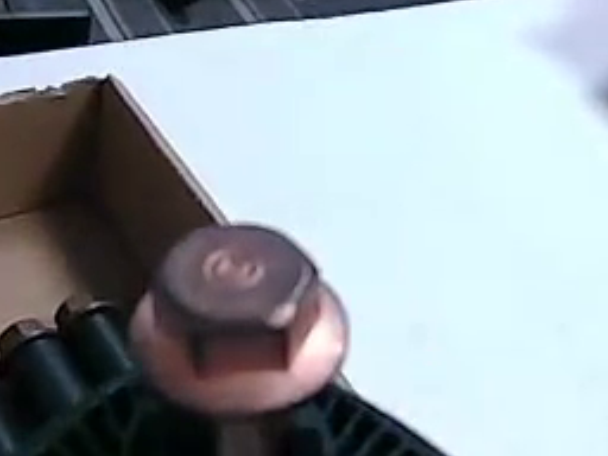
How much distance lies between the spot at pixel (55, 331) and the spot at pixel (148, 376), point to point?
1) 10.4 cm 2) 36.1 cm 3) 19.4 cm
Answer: 3)
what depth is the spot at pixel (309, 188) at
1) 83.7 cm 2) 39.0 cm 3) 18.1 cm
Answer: 2)
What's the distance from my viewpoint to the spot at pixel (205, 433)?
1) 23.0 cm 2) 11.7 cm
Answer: 2)
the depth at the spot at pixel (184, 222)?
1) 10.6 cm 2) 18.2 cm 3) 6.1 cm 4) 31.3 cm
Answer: 4)
